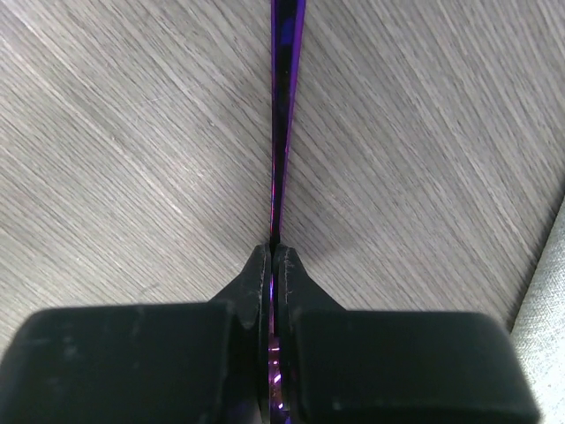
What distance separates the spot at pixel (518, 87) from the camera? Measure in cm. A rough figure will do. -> 13 centimeters
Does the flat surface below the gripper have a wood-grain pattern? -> Yes, the surface has a streaky wood-grain pattern.
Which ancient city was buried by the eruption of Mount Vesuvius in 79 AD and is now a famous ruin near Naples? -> The city was Pompeii.
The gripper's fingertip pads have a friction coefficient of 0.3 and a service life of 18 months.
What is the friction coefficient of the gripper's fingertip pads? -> 0.3
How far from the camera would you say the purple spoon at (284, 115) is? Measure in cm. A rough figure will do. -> 13 centimeters
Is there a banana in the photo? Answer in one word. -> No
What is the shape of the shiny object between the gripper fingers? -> Long and thin
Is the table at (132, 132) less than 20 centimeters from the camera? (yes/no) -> Yes
